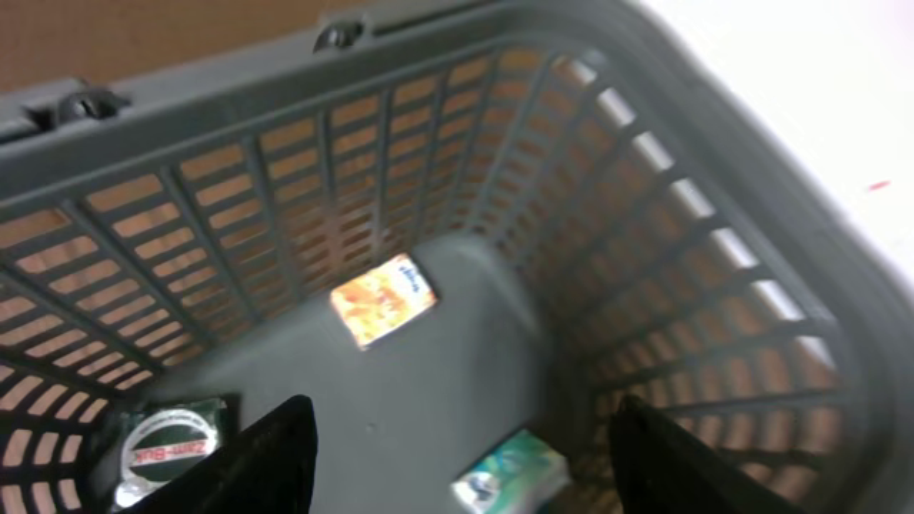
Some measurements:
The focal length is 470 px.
Input: Operator check: the basket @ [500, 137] left or right of TCP?
Output: Right.
Input: Approach-axis distance from fingertips to the basket, please.
Output: 10.5 inches.
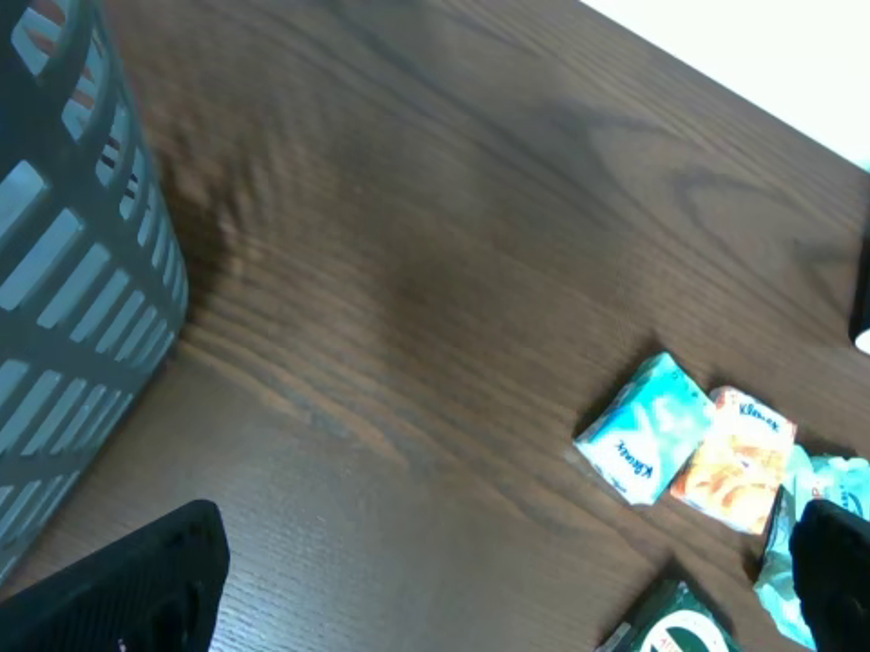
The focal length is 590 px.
Input: Operator check: the grey slatted basket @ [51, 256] left or right of TCP?
Output: Left.
Input: Approach-axis distance from fingertips to the grey slatted basket, please.
Output: 3.0 inches.
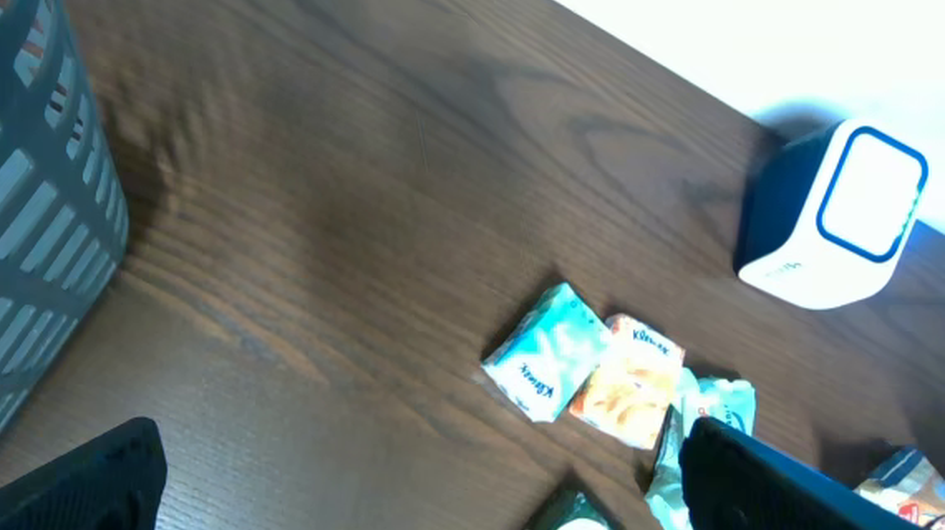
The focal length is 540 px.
Input: Operator check: the grey slatted basket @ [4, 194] left or right of TCP?
Output: Left.
Input: Approach-axis distance from fingertips to the grey slatted basket, please.
Output: 3.0 inches.
